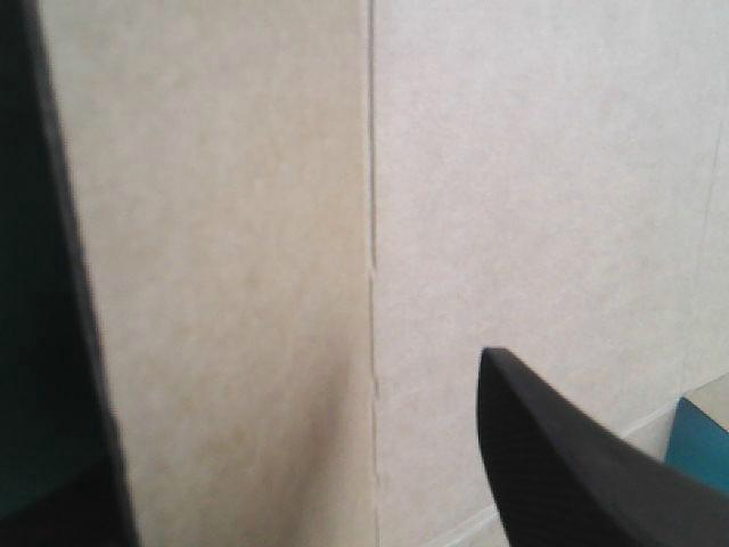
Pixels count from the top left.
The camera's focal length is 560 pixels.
| nearer to lens (pixel (635, 350) / pixel (485, 321)) | Pixel (485, 321) |
| distance pixel (387, 19) to pixel (580, 22) | 7.7 cm |
| camera depth of pixel (387, 19) | 14.7 cm |
| pixel (388, 137) vs pixel (580, 22) farther | Pixel (580, 22) |
